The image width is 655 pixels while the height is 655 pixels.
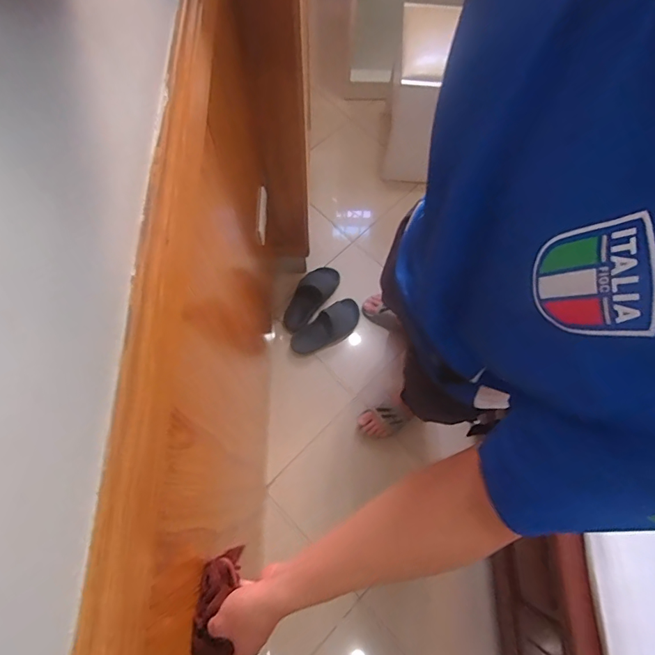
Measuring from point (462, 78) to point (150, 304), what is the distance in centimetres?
29.6

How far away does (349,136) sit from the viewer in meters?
1.786

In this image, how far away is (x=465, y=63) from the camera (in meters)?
0.307

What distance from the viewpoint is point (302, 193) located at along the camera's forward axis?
1137 millimetres

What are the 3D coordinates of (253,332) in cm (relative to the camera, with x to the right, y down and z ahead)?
(-24.1, 1.7, 144.2)

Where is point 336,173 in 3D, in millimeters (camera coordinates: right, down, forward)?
(36, -641, 1850)

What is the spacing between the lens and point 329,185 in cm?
187.5

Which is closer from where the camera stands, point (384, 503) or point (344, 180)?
point (384, 503)

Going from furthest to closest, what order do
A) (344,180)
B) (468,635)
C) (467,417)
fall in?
(344,180) > (468,635) > (467,417)

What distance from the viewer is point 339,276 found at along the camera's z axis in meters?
1.468

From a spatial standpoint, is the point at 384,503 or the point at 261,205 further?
the point at 261,205

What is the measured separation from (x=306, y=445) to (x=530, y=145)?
1.198m

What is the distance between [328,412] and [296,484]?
234 mm

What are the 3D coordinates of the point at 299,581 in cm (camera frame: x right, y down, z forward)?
(-2.8, 25.7, 44.9)

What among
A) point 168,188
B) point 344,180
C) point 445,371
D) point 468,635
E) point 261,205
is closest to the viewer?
point 168,188

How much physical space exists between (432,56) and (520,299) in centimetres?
125.8

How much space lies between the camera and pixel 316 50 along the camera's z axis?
61.22 inches

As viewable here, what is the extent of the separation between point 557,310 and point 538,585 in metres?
0.911

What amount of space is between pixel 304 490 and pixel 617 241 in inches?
49.16

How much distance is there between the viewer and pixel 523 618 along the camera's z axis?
1110 mm

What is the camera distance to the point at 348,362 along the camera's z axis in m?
1.440

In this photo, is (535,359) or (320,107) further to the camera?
(320,107)

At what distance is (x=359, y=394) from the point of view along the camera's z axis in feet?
4.589
